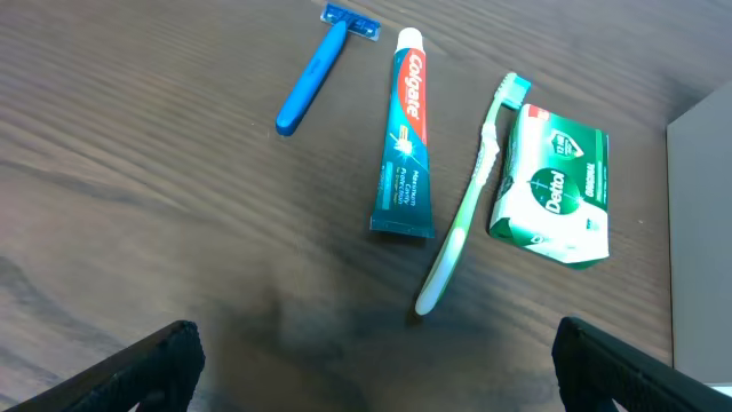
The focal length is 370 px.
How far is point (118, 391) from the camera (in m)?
0.066
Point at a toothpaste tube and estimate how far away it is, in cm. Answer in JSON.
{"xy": [403, 213], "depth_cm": 19.4}
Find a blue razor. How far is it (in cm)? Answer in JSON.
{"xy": [349, 22], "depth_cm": 25.7}
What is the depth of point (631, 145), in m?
0.259
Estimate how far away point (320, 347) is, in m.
0.167
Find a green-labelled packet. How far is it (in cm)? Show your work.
Pixel: (550, 211)
Edges: (503, 174), (607, 198)
Size in the image = sqrt((607 - 503)^2 + (198 - 174)^2) = 107 px
Real size: about 5.5 cm
Depth = focal length * real size / size in the image = 370 * 5.5 / 107 = 19.0 cm
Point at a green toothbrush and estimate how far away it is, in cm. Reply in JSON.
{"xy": [515, 86], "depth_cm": 25.4}
